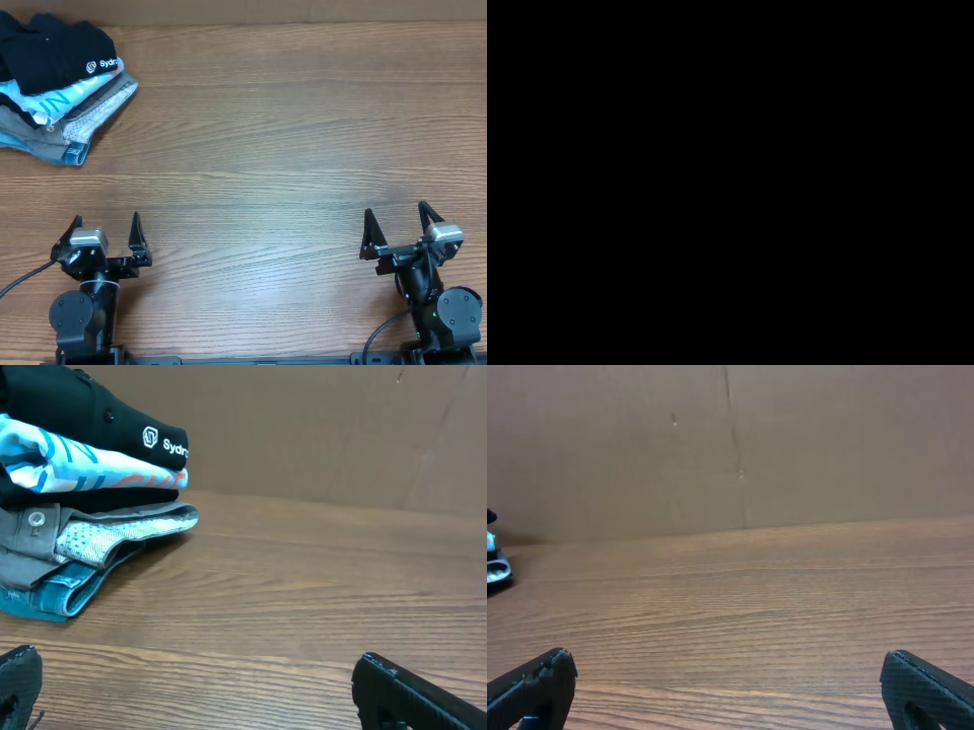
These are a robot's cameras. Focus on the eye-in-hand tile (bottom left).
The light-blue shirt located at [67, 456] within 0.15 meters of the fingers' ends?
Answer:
Nope
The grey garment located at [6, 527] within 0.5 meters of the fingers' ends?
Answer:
Yep
